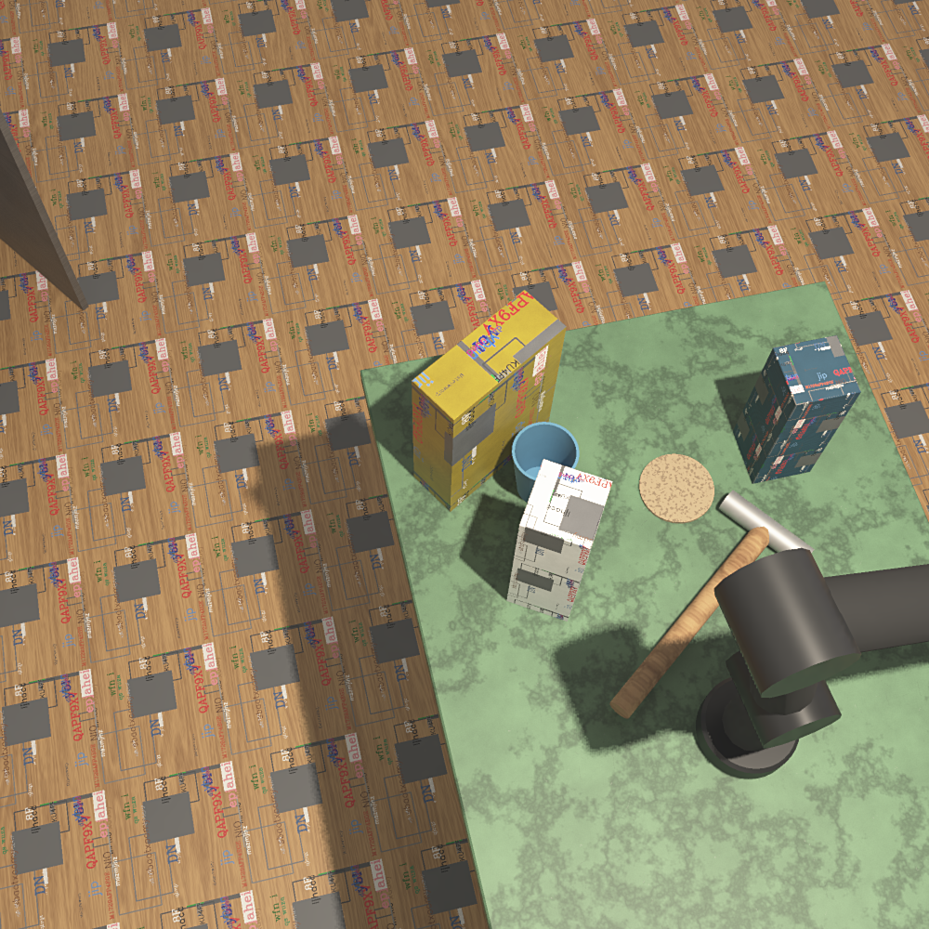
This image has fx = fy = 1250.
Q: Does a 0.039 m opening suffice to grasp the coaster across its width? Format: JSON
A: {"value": false}
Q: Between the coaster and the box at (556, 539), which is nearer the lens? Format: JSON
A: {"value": "box"}
